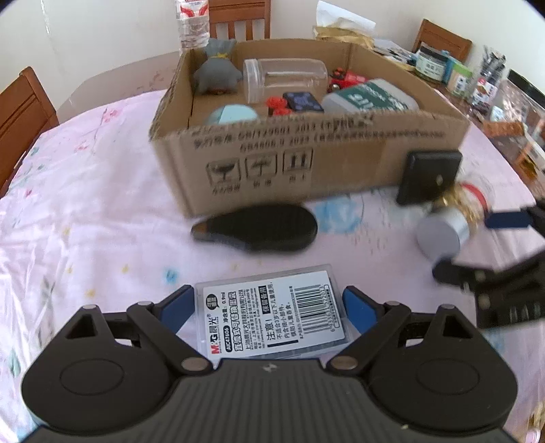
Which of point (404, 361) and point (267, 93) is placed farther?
point (267, 93)

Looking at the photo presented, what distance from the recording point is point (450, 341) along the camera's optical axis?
5.9cm

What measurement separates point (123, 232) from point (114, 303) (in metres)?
0.06

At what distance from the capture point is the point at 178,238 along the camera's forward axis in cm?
17.7

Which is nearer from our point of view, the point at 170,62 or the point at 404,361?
the point at 404,361

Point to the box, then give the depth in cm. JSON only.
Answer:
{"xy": [306, 150], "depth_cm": 15.4}

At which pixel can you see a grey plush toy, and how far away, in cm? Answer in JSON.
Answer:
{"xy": [216, 68], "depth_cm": 25.6}

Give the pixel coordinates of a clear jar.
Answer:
[282,78]

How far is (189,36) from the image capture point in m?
0.35

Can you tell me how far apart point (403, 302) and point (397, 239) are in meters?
0.05

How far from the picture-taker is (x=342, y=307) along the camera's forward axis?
0.14 m

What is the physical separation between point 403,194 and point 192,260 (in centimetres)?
17.2

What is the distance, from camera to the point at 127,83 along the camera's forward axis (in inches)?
14.97

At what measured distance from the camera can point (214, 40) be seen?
0.24 meters

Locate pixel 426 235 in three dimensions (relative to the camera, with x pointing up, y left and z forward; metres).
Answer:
(-0.005, -0.115, 0.161)

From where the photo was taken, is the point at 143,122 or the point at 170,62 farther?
the point at 170,62

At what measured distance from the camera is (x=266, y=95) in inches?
10.29

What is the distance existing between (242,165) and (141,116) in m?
0.23

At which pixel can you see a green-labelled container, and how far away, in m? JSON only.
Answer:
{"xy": [371, 99], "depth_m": 0.194}

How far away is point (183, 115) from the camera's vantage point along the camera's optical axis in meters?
0.21

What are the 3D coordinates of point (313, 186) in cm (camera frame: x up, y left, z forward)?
(3.1, -3.3, 18.4)
